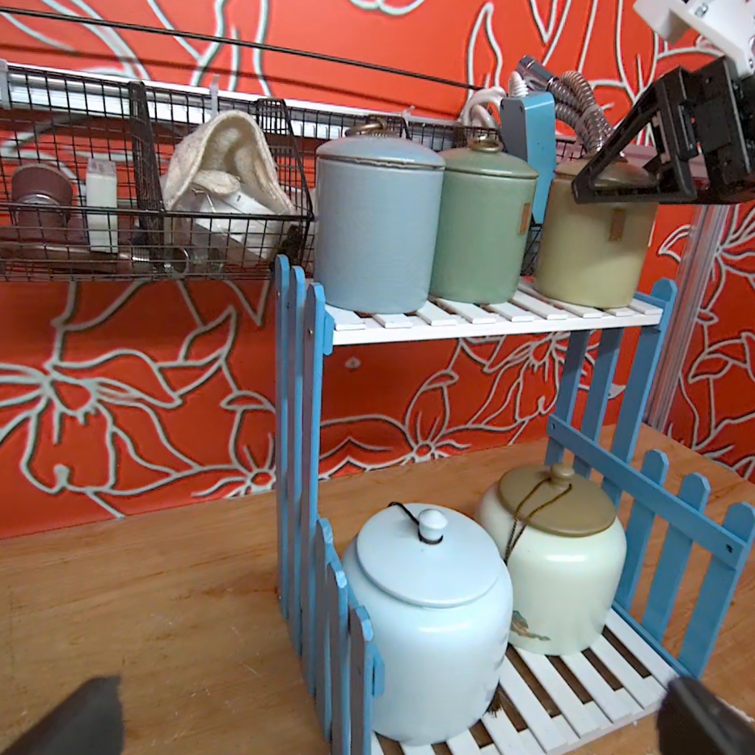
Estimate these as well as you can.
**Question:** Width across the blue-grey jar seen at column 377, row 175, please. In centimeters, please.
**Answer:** 7.1

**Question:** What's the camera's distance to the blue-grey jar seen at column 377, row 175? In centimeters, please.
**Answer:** 29.9

